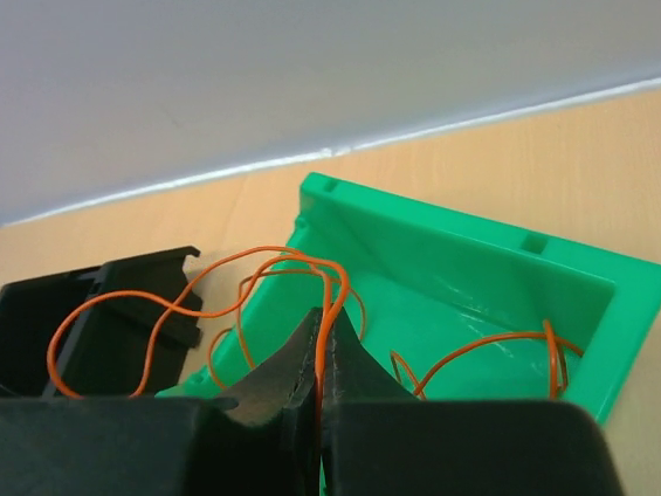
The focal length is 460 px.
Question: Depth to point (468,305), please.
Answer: 206 mm.

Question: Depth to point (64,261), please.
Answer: 461 mm.

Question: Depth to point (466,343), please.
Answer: 204 mm.

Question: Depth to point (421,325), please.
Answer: 220 mm.

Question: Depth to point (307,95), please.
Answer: 305 mm.

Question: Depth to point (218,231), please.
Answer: 356 mm.

